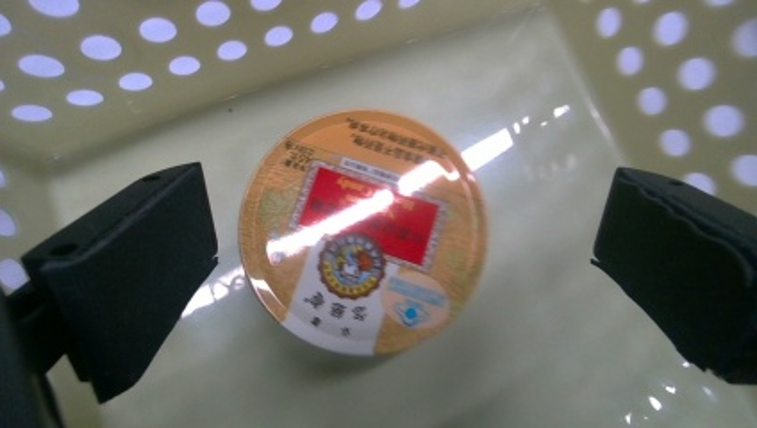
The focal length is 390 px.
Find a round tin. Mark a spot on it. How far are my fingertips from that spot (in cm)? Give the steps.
Where the fingertips would meet: at (395, 197), depth ≈ 10.8 cm
Round tin: at (363, 225), depth ≈ 10.7 cm
Forward = object depth − fingertip depth = 10.7 − 10.8 = -0.1 cm
Right of the fingertips ≈ -0.9 cm
Down from the fingertips ≈ 0.8 cm
Distance = √(forward² + right² + down²) = √((-0.1)² + (-0.9)² + 0.8²) = 1.2 cm
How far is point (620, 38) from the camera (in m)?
0.125
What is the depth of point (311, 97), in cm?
13.8
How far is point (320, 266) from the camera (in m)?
0.105
